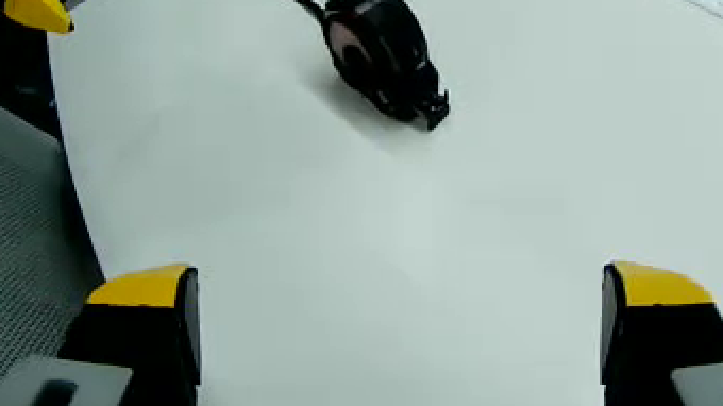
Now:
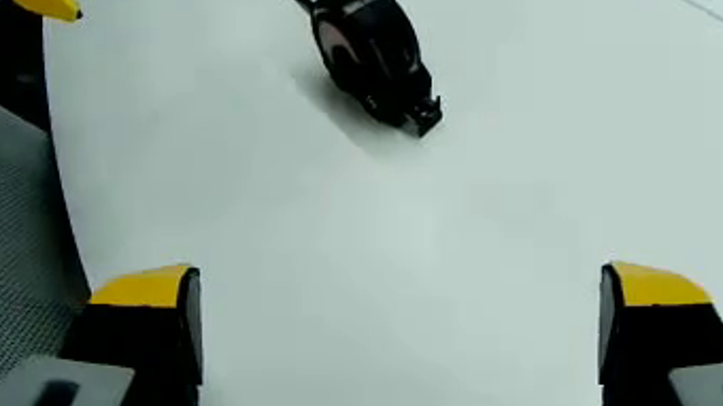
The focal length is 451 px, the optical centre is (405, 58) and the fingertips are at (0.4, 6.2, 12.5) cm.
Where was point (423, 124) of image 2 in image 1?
[432, 118]
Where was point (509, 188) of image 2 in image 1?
[515, 178]
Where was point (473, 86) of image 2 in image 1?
[476, 85]
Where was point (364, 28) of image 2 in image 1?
[375, 27]
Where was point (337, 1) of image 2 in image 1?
[347, 2]
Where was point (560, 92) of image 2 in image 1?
[561, 87]
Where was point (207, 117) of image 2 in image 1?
[217, 119]
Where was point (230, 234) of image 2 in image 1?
[234, 234]
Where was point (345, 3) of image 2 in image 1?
[356, 4]
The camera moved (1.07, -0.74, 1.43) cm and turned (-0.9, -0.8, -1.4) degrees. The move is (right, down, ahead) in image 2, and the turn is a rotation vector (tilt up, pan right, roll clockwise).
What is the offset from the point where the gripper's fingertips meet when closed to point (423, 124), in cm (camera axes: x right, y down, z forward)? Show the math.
In image 1: (432, 118)
Lens distortion: small
Without the rotation = (432, 118) rotated by (0.9, 0.8, 1.4) degrees = (437, 112)
Shift in x = 437 - 423 = 14 px
Pixels from centre = 437 - 405 = 32 px
Depth = (focal length * move right - pixels from centre * move ahead) / shift = (451 * 1.07 - 32 * 1.43) / 14 = (482.57 - 45.76) / 14 = 436.81 / 14 = 31.2 cm
Right of the camera = (x - centre x) * depth / focal length = (423 - 405) * 31.2 / 451 = 1.2 cm
Down from the camera = (y - centre y) * depth / focal length = (124 - 58) * 31.2 / 451 = 4.6 cm
Offset = (right, down, depth) - fingertips = (1.2, 4.6, 31.2) - (0.4, 6.2, 12.5) = (0.8, -1.6, 18.7) cm
If I closed now, would that point be between the fingertips? no
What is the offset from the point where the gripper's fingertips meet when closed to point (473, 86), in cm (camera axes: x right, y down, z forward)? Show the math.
In image 1: (476, 85)
Lens distortion: small
Without the rotation = (476, 85) rotated by (0.9, 0.8, 1.4) degrees = (482, 80)
Shift in x = 482 - 473 = 9 px, too small to triangulate
Depth ~ 34.4 cm
Right of the camera = (x - centre x) * depth / focal length = (473 - 405) * 34.4 / 451 = 5.2 cm
Down from the camera = (y - centre y) * depth / focal length = (86 - 58) * 34.4 / 451 = 2.1 cm
Offset = (right, down, depth) - fingertips = (5.2, 2.1, 34.4) - (0.4, 6.2, 12.5) = (4.8, -4.1, 21.9) cm
If I closed now, would that point be between the fingertips? no
